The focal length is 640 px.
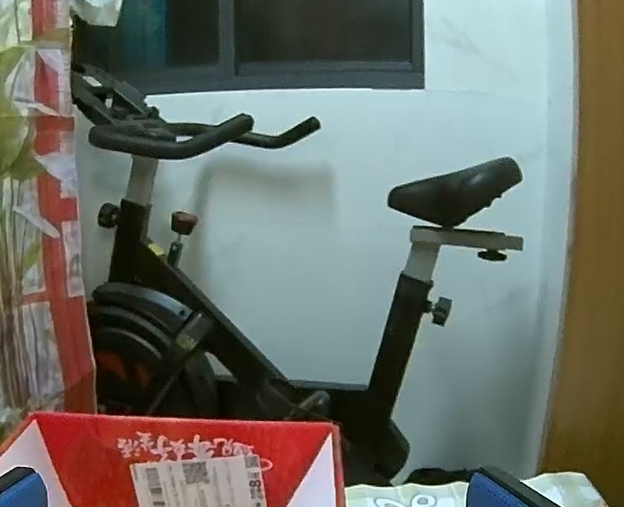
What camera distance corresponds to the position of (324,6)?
156.4 centimetres

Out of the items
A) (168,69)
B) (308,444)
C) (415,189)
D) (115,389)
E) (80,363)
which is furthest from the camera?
(168,69)

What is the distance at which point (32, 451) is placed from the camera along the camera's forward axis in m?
0.572

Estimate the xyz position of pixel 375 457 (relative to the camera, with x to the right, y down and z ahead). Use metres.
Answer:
(0.133, 0.407, 1.257)

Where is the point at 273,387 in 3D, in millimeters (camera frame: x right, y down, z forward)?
(-65, 229, 1088)

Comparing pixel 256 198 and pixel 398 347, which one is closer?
pixel 398 347

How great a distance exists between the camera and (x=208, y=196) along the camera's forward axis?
1575 mm

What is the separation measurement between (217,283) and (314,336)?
0.276 m

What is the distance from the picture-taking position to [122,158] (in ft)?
4.604

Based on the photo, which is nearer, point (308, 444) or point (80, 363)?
point (308, 444)

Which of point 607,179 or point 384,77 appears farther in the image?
point 384,77

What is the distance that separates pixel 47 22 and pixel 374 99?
72.3 centimetres

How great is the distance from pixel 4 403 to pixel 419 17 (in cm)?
121.1

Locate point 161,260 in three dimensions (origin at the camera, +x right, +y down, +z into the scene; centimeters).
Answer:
(-30.8, 1.2, 130.5)

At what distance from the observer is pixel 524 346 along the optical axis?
1419mm

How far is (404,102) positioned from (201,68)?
583mm

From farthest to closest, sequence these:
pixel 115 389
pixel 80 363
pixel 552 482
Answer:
pixel 115 389, pixel 80 363, pixel 552 482

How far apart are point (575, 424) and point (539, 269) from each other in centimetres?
62.3

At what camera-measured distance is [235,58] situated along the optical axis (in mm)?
1640

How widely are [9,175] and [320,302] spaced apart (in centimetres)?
77.9

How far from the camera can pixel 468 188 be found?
40.97 inches

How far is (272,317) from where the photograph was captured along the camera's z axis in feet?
5.134

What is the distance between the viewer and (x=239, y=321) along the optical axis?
62.28 inches
